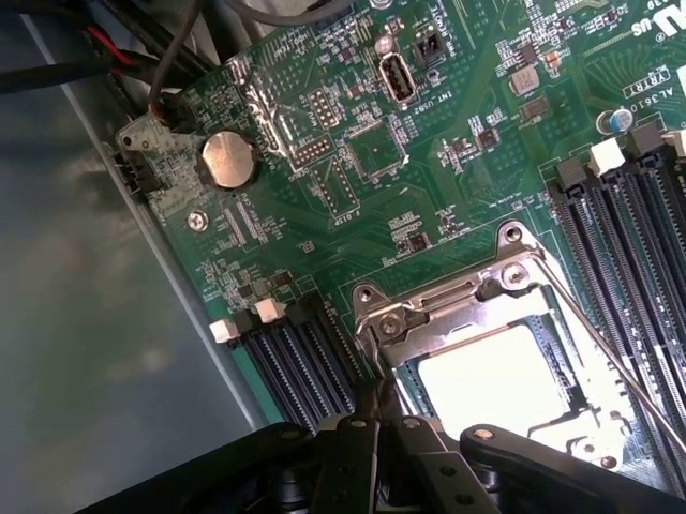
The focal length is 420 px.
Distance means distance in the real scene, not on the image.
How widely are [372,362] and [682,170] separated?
0.12 metres

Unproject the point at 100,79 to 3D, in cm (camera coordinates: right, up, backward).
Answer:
(-9.6, 7.3, -16.6)

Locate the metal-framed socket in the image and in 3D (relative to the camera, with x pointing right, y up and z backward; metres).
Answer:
(460, 310), at (0.041, -0.017, -0.146)

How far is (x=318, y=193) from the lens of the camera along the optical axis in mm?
153

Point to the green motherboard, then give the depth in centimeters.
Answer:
(355, 138), 14.6 centimeters

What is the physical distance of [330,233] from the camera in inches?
6.14

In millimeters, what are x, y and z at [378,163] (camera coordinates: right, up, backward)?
(13, 34, -146)

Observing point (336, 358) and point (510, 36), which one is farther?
point (336, 358)

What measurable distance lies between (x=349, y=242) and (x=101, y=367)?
0.09m

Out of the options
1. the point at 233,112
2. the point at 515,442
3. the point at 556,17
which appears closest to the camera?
the point at 515,442

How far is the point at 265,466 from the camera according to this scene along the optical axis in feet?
0.29

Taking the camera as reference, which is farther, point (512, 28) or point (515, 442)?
point (512, 28)

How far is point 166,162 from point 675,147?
167 millimetres

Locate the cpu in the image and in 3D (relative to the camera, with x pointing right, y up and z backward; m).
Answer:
[494, 377], at (0.054, -0.041, -0.149)

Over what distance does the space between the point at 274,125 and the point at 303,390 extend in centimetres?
10.3

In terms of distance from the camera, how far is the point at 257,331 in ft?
0.50

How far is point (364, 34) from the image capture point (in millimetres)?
137

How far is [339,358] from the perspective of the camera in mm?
165

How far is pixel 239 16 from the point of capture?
159 millimetres

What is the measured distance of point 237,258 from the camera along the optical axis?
6.51 inches

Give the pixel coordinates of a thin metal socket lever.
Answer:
[619,362]
